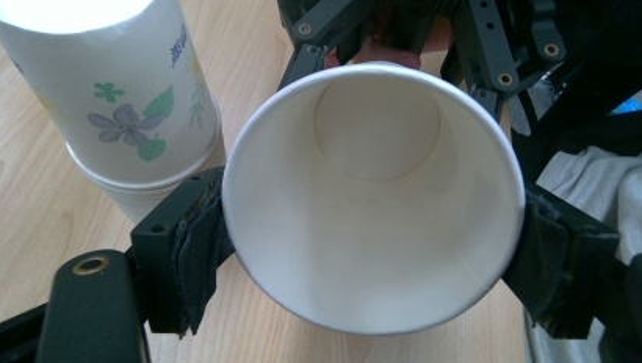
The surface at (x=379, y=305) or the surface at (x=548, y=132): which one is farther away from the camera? surface at (x=548, y=132)
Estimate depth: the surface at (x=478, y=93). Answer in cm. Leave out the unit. 12.4
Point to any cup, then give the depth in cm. (x=378, y=207), 13.9cm
